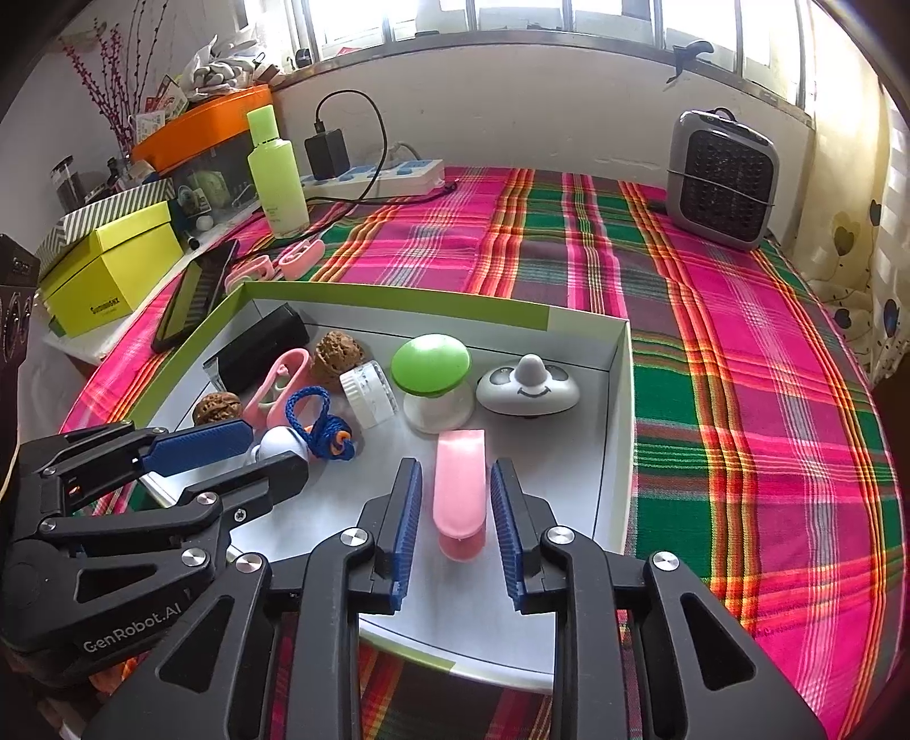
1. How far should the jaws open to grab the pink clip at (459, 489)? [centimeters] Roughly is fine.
The real width of the pink clip at (459, 489) is roughly 2 cm.
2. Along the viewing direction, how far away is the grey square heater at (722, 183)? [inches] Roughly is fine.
The distance between the lens and the grey square heater at (722, 183) is 8 in.
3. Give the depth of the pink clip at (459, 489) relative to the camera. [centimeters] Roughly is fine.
The pink clip at (459, 489) has a depth from the camera of 11 cm.
